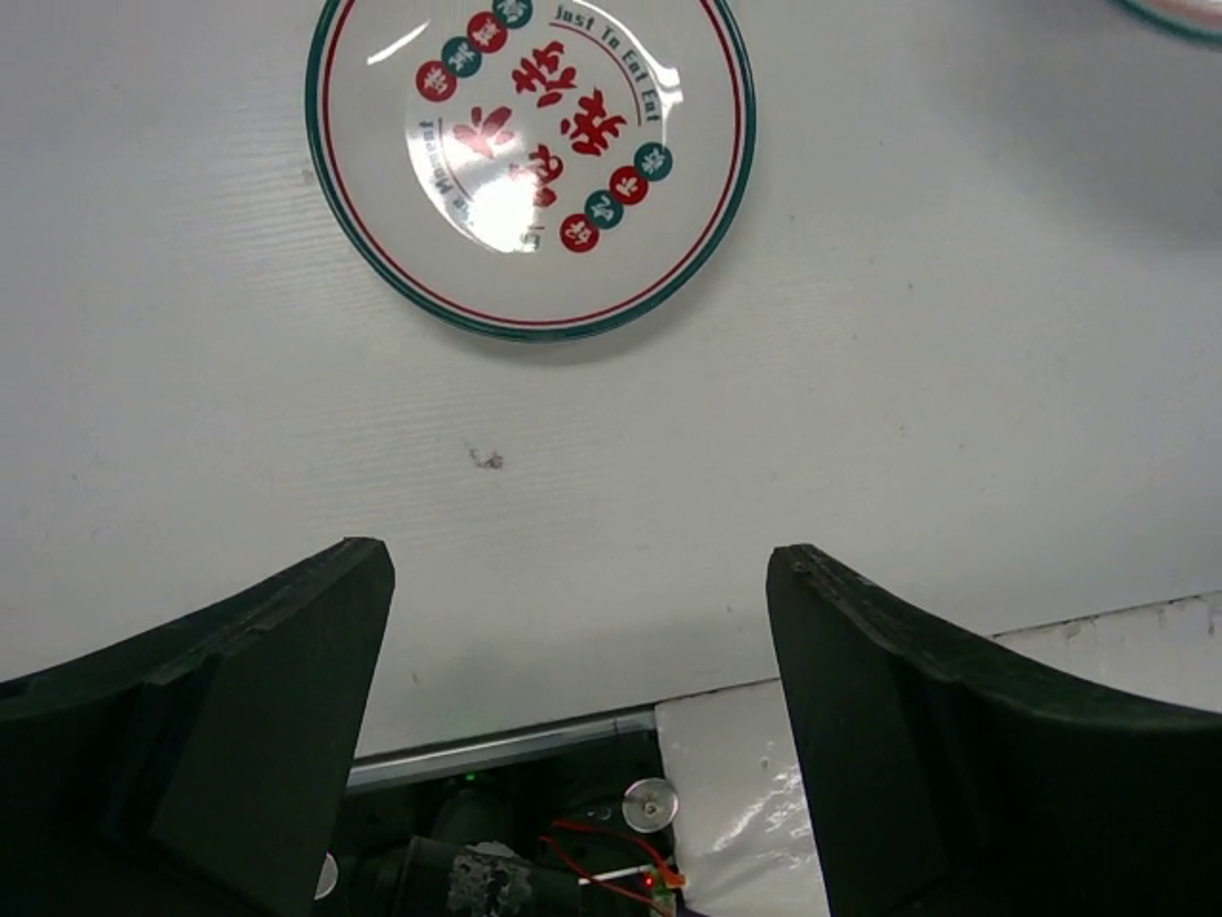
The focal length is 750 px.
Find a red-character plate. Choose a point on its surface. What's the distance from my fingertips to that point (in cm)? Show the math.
Where the fingertips would meet: pixel (576, 556), depth ≈ 14.9 cm
Red-character plate: pixel (531, 163), depth ≈ 34.6 cm
Forward = object depth - fingertip depth = 34.6 - 14.9 = 19.7 cm
Right of the fingertips ≈ -2.8 cm
Down from the fingertips ≈ -16.0 cm
Total distance = sqrt(forward^2 + right^2 + down^2) = sqrt(19.7^2 + (-2.8)^2 + (-16.0)^2) = 25.5 cm
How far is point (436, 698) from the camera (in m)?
0.380
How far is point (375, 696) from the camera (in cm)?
37.7
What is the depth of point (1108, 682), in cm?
41.3
